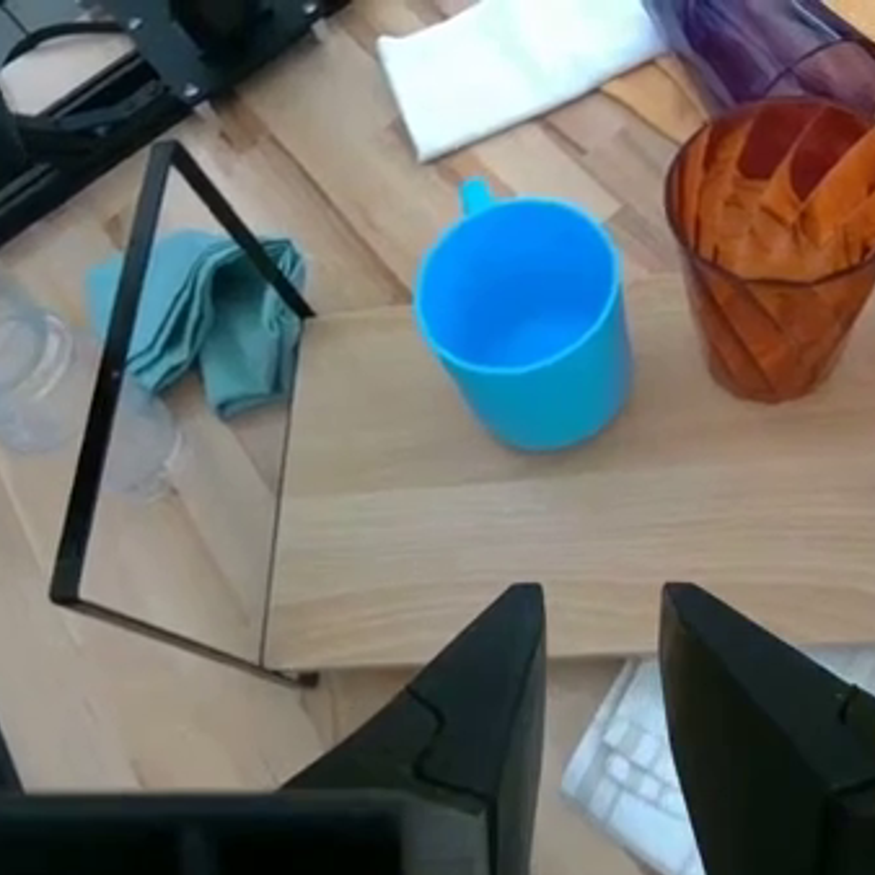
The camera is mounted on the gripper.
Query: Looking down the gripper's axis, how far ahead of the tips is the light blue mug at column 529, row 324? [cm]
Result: approx. 33.1 centimetres
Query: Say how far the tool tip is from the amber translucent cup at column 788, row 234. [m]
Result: approx. 0.302 metres
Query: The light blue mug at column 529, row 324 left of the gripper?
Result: yes
